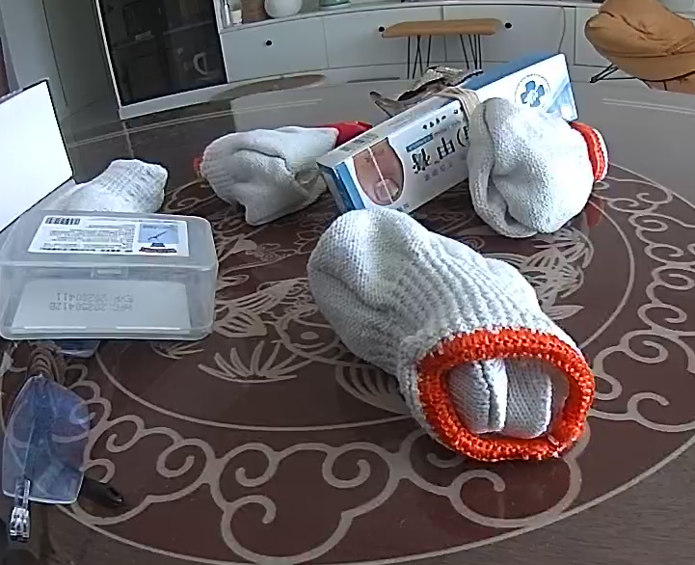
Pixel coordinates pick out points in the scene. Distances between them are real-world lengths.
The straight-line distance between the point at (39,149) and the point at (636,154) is 19.0 inches.
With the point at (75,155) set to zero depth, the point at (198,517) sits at -17.7 inches.
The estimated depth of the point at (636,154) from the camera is 13.8 inches.
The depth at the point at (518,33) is 98.3 inches.
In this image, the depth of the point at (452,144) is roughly 11.1 inches.
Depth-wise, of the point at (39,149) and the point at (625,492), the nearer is the point at (625,492).
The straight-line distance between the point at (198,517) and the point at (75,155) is 22.2 inches.
